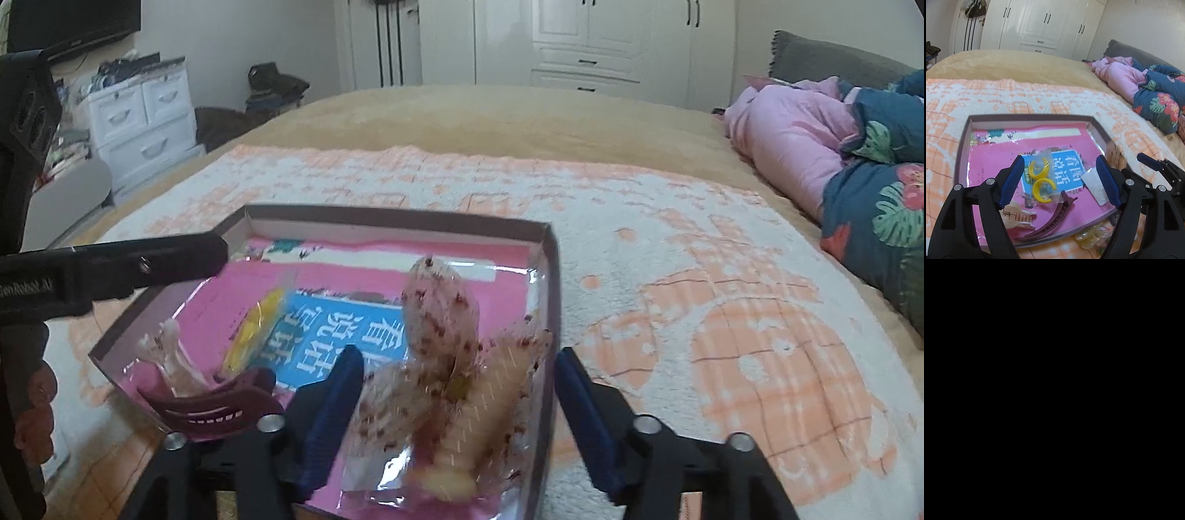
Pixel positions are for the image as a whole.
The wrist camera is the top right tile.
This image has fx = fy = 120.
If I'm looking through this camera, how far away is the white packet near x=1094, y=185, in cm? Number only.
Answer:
19.5
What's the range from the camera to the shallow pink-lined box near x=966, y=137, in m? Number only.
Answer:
0.179
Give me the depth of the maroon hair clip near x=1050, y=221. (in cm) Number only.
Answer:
12.4
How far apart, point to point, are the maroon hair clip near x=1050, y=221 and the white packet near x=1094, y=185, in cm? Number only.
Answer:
10.5
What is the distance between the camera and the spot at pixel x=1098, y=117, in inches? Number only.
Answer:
15.2
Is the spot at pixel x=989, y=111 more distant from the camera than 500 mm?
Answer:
no
